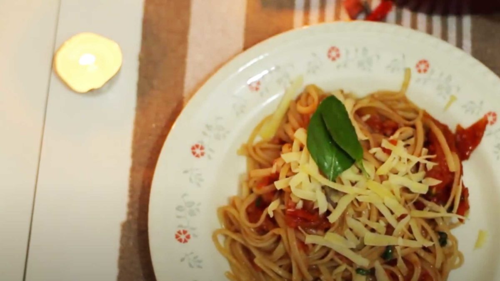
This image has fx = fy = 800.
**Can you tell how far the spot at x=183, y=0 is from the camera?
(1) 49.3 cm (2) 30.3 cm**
1

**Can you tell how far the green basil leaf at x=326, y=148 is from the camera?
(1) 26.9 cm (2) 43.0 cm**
2

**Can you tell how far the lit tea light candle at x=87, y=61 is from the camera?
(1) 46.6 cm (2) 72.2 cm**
1

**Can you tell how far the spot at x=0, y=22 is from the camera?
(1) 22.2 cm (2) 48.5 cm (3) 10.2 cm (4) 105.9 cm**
2

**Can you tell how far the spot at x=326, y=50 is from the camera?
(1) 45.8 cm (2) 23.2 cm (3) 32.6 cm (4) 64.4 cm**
1

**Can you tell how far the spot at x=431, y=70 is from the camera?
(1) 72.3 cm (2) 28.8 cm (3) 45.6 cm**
3

